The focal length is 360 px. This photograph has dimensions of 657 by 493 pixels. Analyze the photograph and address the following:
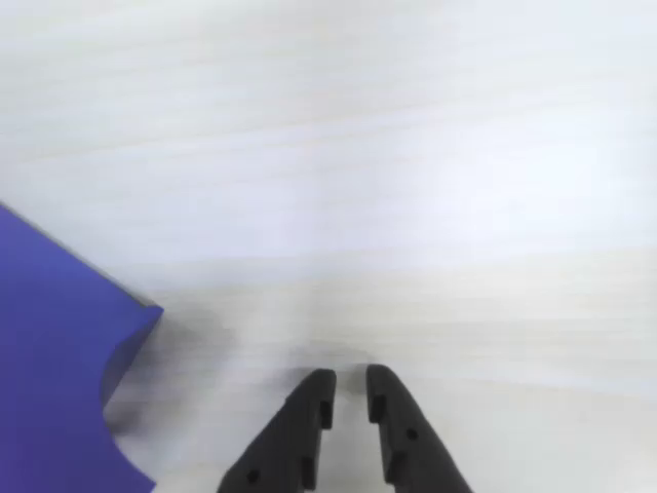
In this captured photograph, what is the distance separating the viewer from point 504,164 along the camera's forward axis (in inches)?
4.36

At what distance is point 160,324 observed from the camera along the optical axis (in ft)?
0.418

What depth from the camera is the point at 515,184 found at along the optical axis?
4.35 inches

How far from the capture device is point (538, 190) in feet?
0.360
